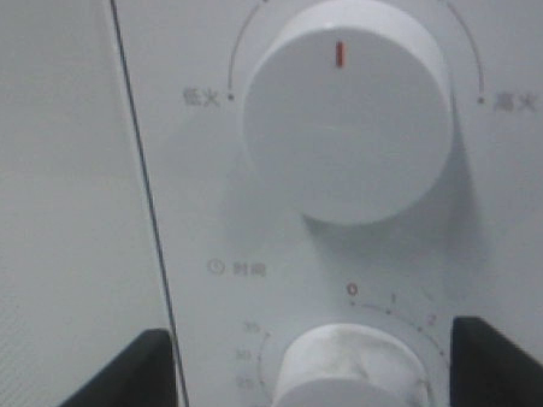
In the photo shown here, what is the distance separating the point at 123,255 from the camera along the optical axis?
14.3 cm

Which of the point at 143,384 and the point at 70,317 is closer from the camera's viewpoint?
the point at 143,384

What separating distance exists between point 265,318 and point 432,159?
0.062 metres

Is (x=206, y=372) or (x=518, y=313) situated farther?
(x=206, y=372)

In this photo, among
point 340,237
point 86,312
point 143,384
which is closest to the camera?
point 143,384

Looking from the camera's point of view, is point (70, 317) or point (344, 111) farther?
point (70, 317)

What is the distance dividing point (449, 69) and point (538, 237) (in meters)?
0.039

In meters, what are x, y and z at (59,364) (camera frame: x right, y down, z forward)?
(-0.057, 0.043, 0.166)

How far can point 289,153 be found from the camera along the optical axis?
0.342ft

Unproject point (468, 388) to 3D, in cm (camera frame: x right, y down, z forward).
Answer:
(3.5, 3.3, 10.6)

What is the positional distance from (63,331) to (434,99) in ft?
0.373

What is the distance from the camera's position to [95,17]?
0.386 feet

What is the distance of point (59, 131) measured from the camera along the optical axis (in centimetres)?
13.1

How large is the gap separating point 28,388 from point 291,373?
83 millimetres

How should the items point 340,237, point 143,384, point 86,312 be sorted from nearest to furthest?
point 143,384, point 340,237, point 86,312

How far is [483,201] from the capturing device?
0.117m

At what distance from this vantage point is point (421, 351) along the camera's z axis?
0.137 metres

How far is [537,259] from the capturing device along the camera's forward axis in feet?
0.397

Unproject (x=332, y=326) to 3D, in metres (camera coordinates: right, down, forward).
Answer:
(0.014, 0.028, 0.138)

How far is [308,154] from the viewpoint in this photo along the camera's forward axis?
104 mm

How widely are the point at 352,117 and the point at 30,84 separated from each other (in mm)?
69

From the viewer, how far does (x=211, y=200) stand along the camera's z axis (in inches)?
5.13

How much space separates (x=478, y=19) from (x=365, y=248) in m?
0.051
